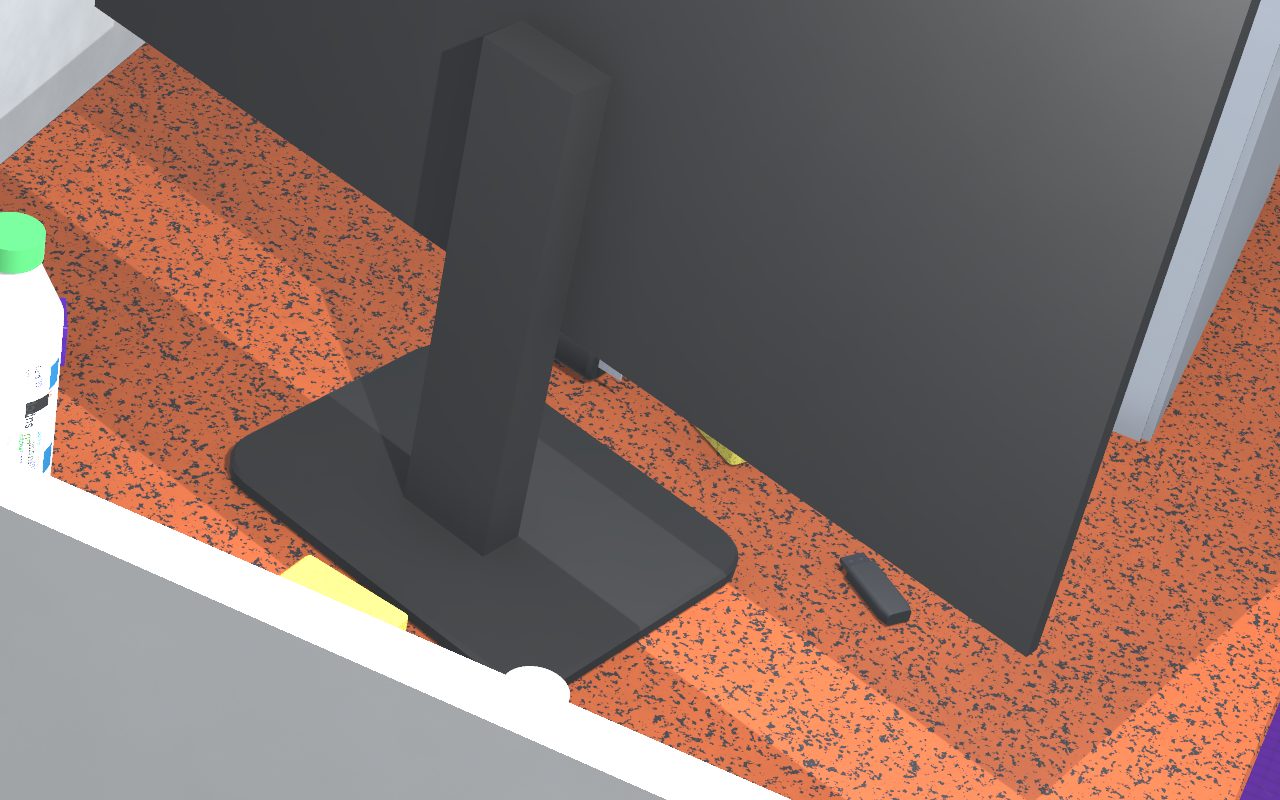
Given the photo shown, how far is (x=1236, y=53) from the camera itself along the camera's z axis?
1.20m

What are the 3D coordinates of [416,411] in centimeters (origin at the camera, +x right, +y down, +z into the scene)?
(-11.4, 0.6, 164.8)

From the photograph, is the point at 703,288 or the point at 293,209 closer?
the point at 703,288

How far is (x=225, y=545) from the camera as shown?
5.111 feet

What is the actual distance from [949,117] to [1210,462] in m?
0.51

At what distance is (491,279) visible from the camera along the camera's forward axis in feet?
4.88

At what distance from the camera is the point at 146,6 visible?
5.340 ft

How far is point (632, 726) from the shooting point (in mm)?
1510

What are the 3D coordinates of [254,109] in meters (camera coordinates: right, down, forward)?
(-0.191, -0.144, 1.601)

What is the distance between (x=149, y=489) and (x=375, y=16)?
26.1cm

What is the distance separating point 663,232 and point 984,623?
0.736 feet

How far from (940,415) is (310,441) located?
1.256 feet

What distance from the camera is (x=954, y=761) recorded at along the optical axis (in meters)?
1.53

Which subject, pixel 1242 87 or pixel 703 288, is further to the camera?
pixel 1242 87

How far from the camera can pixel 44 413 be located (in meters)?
1.52

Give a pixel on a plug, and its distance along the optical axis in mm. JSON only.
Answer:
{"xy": [876, 589], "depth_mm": 1604}

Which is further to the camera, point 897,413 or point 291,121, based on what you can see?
point 291,121

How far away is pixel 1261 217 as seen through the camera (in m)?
1.96
